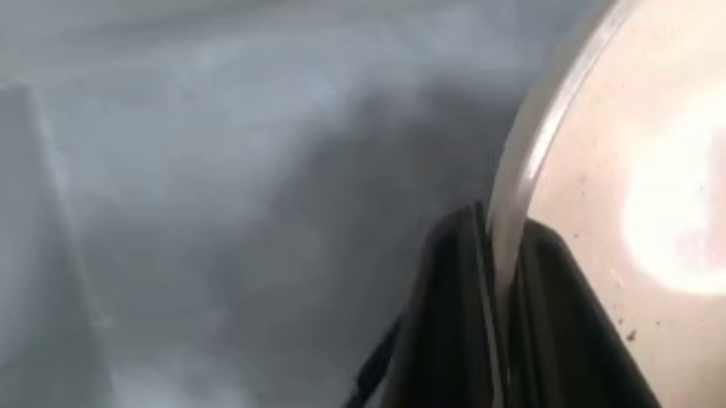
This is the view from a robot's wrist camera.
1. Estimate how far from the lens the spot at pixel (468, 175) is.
707 millimetres
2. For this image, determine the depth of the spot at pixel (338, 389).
744 millimetres
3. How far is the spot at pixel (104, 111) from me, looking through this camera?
698 millimetres
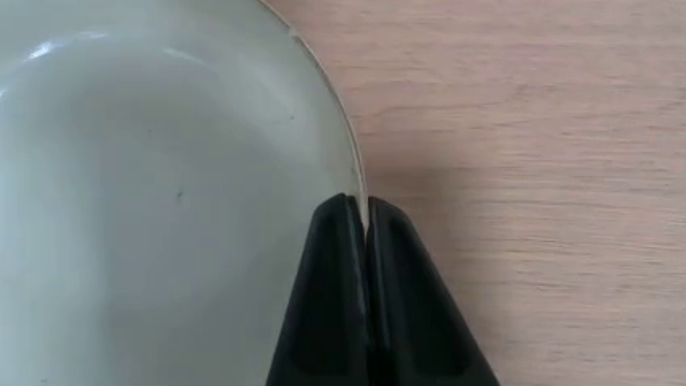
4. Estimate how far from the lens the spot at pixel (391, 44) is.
173 millimetres
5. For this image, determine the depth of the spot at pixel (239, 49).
146 millimetres
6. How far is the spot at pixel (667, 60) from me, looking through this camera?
167 millimetres
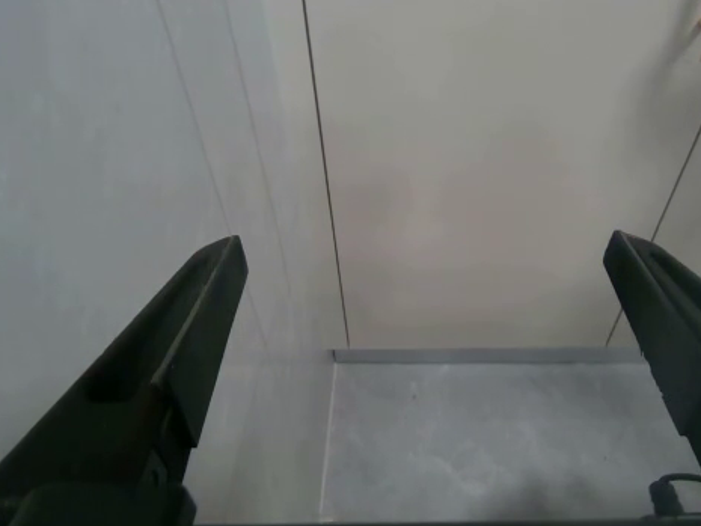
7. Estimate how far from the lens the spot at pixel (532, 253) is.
610 millimetres
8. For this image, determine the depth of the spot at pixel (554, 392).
791 millimetres
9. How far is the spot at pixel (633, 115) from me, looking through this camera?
468 millimetres
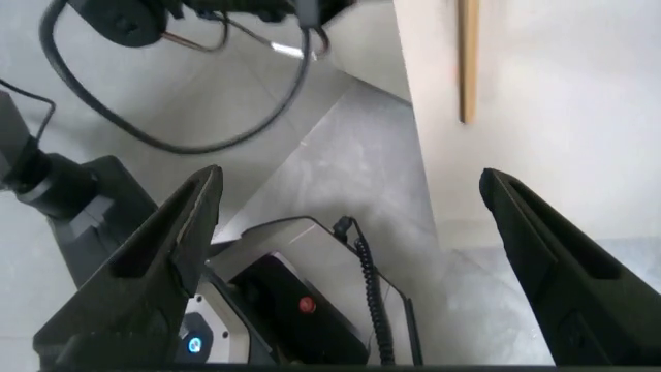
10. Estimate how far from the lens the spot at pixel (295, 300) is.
744 millimetres
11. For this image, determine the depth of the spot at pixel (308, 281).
764 millimetres
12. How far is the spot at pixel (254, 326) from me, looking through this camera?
573 millimetres
